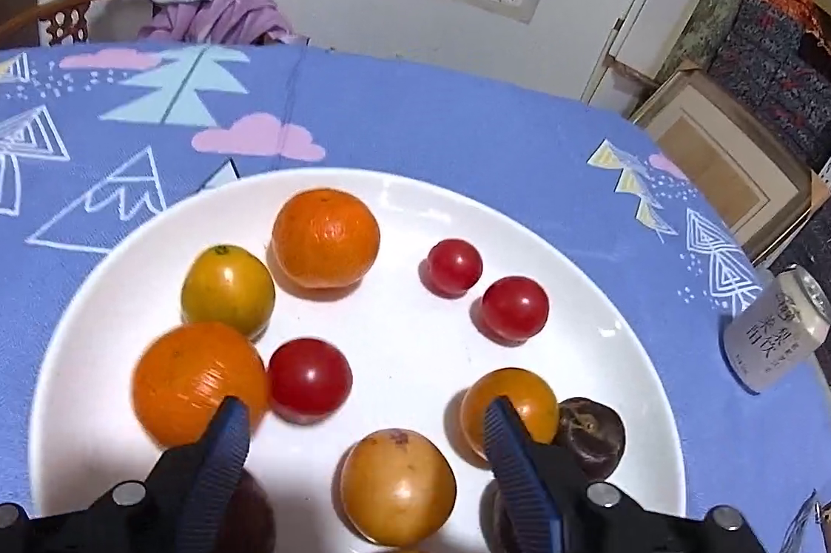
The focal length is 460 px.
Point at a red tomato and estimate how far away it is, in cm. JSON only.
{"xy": [308, 373], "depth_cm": 14.9}
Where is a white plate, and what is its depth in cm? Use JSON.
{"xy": [415, 350], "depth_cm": 20.4}
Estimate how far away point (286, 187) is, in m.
0.214
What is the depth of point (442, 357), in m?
0.205
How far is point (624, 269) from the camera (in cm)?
29.9
